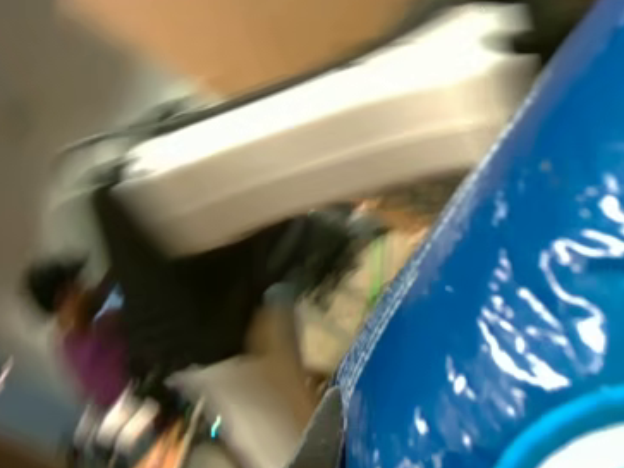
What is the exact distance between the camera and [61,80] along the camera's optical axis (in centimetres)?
343.6

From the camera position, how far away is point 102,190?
27.9 centimetres

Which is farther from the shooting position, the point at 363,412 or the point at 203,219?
the point at 203,219

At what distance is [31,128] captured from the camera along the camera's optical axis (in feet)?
11.574

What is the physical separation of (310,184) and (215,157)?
4.4cm

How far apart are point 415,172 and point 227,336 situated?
0.155 m

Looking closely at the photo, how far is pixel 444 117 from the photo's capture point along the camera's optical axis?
21.6 centimetres

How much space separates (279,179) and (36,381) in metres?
3.599

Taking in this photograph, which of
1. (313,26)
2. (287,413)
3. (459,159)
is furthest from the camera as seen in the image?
(313,26)

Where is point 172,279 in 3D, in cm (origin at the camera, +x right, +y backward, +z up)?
(-7.0, -30.4, -2.3)

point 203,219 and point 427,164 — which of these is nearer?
point 427,164

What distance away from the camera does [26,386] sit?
3.386 m

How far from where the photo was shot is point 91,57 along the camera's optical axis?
11.096 ft

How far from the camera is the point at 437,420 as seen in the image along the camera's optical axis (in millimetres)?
62

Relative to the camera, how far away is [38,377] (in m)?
3.434

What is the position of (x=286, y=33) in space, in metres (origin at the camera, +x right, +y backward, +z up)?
(-0.035, -0.817, 0.291)

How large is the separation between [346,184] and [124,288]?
136mm

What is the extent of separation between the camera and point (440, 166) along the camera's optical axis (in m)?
0.230

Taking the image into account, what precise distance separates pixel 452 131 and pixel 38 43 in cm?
369.1

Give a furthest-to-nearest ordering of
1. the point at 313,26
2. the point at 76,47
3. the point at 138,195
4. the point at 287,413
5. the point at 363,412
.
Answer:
the point at 76,47 > the point at 313,26 > the point at 287,413 > the point at 138,195 > the point at 363,412

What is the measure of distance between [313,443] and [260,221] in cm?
20.6

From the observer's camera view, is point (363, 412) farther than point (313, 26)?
No

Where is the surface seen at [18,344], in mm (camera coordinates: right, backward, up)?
(-1782, -3758, -679)
